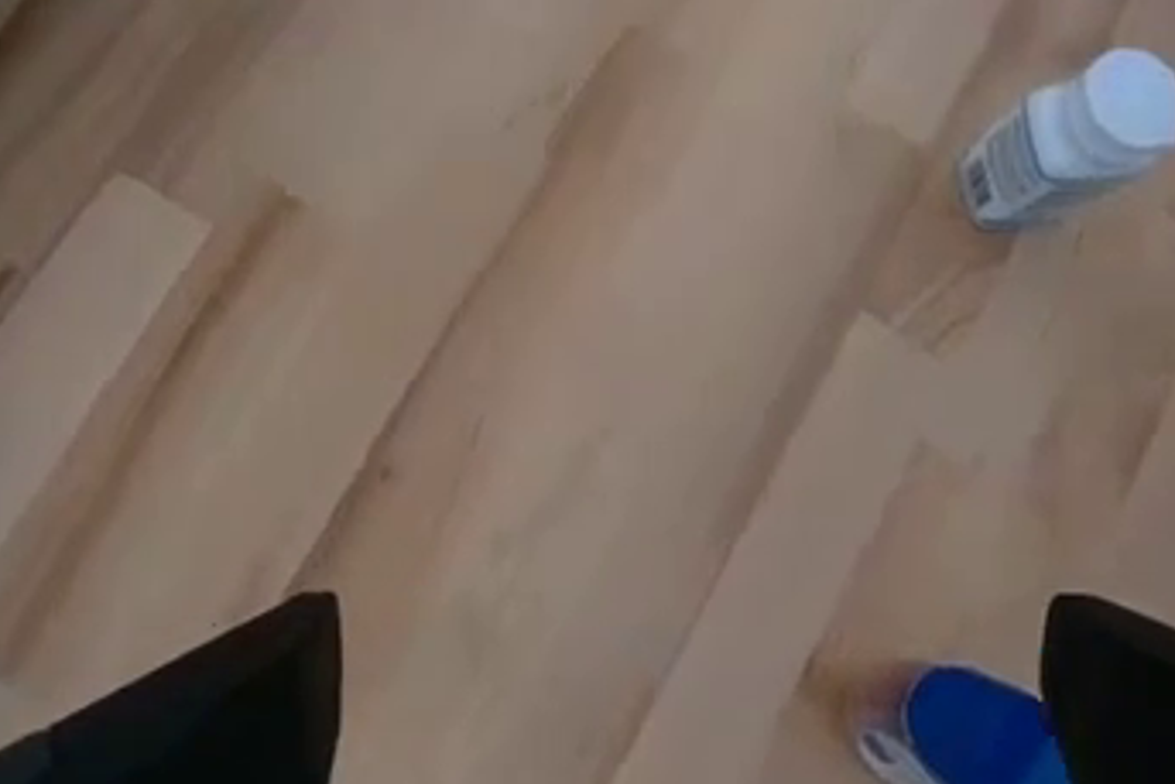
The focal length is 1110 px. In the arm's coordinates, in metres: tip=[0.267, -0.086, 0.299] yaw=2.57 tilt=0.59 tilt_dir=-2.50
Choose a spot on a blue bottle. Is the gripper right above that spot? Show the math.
Blue bottle: at (981, 754)
Spot straight below the gripper: (449, 679)
Error right in the image ≈ 0.161 m
Error up in the image ≈ -0.025 m
Image right, in the arm's axes = (cos(yaw), sin(yaw)) = (cos(2.57), sin(2.57)) = (-0.841, 0.541)
Image up, in the arm's axes = (-sin(yaw), cos(yaw)) = (-0.541, -0.841)
Move = error right × image right + error up × image up = 0.161 × (-0.841, 0.541) + (-0.025) × (-0.541, -0.841) = (-0.122, 0.108) m
Target = tip + move = (0.267, -0.086) + (-0.122, 0.108) = (0.145, 0.022) m
Length of the move = √((-0.122)² + 0.108²) = 0.163 m
Lined up (within 0.02 m)? 0.163 ≥ 0.02, so no
